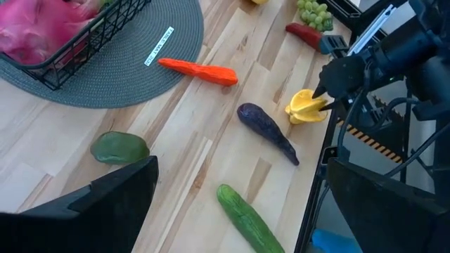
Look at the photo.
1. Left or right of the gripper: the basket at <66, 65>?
Should be left.
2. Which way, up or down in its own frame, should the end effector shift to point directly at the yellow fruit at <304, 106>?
Shift down.
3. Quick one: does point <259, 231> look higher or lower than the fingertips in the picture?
Point <259, 231> is lower in the picture.
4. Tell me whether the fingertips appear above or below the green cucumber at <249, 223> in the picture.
In the picture, the fingertips are above the green cucumber at <249, 223>.
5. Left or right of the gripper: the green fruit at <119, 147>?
Should be left.
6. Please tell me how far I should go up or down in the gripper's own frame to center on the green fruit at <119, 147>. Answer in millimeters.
Go 76 millimeters down.
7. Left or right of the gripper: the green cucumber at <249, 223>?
Should be right.
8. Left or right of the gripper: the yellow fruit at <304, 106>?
Should be right.
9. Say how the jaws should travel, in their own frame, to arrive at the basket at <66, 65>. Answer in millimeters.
It's 244 millimeters left, 29 millimeters up and 242 millimeters forward.
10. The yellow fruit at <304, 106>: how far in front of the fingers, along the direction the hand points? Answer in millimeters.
Around 338 millimeters to go.
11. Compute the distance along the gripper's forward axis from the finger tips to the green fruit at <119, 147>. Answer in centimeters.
18.7 centimeters more.
